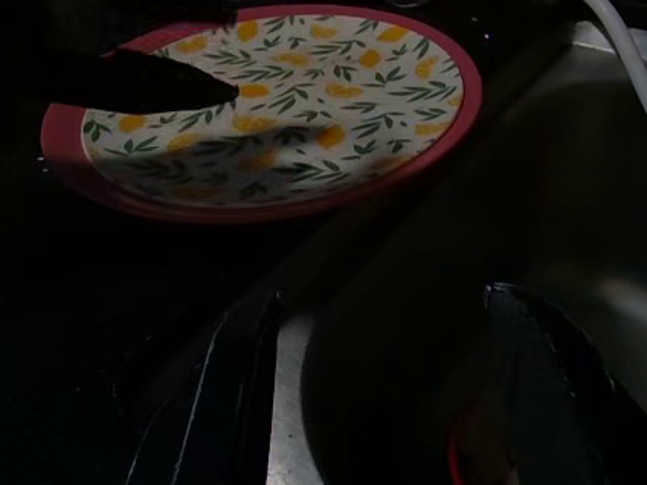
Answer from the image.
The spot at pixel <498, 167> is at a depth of 35.3 cm.
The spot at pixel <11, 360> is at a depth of 20.9 cm.
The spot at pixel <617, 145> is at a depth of 38.6 cm.
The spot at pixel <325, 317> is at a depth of 25.6 cm.
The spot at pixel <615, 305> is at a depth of 43.4 cm.
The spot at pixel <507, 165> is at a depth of 35.9 cm.
